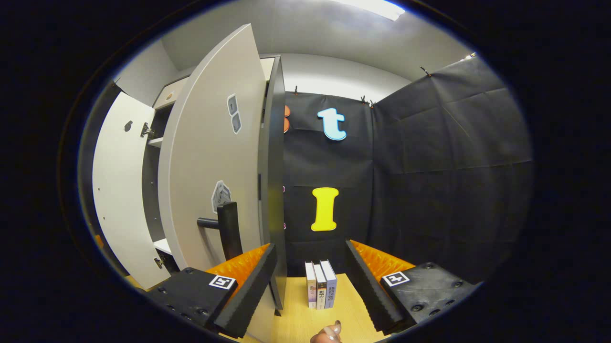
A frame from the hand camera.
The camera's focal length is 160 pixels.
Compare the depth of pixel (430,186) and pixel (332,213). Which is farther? pixel (332,213)
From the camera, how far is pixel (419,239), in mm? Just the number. 578
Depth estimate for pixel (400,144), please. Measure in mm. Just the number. 793
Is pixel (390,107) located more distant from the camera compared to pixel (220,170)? Yes
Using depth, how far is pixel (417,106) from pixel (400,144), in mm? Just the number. 308
